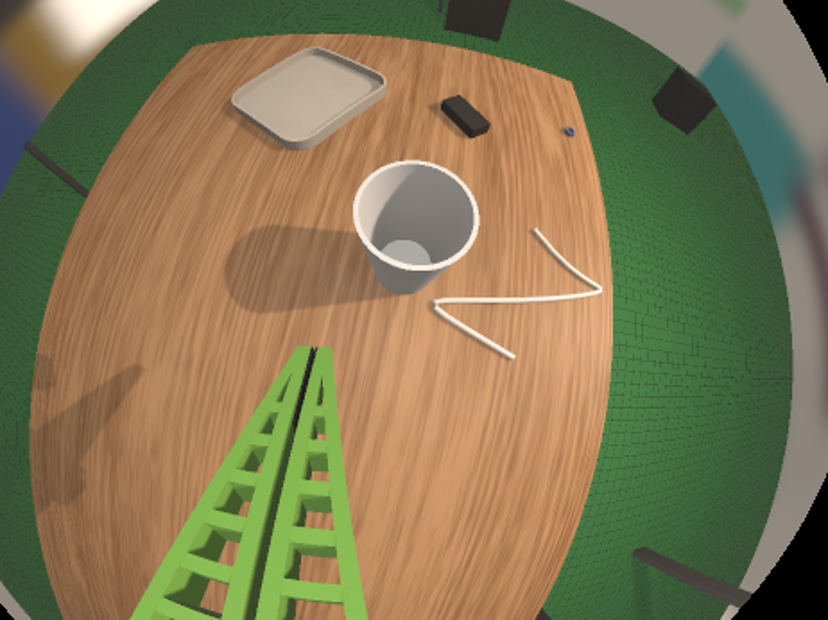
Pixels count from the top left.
The alignment correction needed for the spot at pixel column 585, row 414 in the end effector's frame is 20.7 cm to the right and 14.0 cm down.
The lateral and vertical move bringing the gripper in line with the spot at pixel column 509, row 171 is 15.8 cm to the right and 3.3 cm up.
In the gripper's frame, the block sits relative to its pointing line, up or down, at 8.6 cm up.
